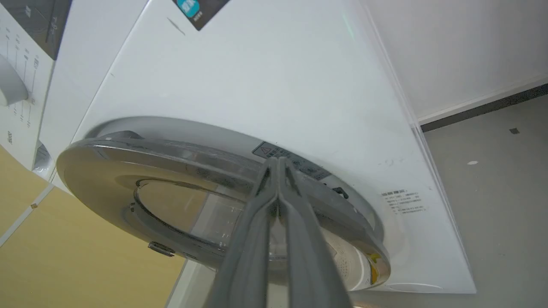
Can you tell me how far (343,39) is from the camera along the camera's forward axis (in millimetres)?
107

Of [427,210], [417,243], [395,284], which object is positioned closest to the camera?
[427,210]

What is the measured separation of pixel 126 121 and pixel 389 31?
61.4cm

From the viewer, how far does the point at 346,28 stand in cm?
10.2

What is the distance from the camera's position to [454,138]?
660 mm

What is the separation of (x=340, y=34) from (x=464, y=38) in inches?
25.31

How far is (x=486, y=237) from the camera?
1.556ft

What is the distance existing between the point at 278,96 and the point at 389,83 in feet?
0.22

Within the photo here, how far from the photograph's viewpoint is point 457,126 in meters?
0.68

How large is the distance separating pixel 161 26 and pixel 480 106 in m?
0.88

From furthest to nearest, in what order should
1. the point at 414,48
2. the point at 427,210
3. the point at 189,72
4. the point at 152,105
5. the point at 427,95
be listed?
the point at 427,95 > the point at 414,48 > the point at 427,210 > the point at 152,105 > the point at 189,72

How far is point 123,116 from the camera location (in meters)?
0.18

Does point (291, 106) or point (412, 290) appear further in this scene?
point (412, 290)

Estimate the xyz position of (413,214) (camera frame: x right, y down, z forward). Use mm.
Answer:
(148, 66, 217)

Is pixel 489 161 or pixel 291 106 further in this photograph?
pixel 489 161

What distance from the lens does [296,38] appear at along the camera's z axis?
0.363ft

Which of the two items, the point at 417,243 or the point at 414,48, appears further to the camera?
the point at 414,48

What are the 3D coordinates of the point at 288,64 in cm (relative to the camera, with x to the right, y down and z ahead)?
(0.9, -5.1, 12.3)

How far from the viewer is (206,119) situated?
16.8 centimetres

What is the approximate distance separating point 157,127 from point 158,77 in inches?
1.84

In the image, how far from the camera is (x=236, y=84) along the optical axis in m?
0.14

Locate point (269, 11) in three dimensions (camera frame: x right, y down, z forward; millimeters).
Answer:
(-1, -69, 103)

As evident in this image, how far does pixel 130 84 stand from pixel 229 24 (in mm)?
95
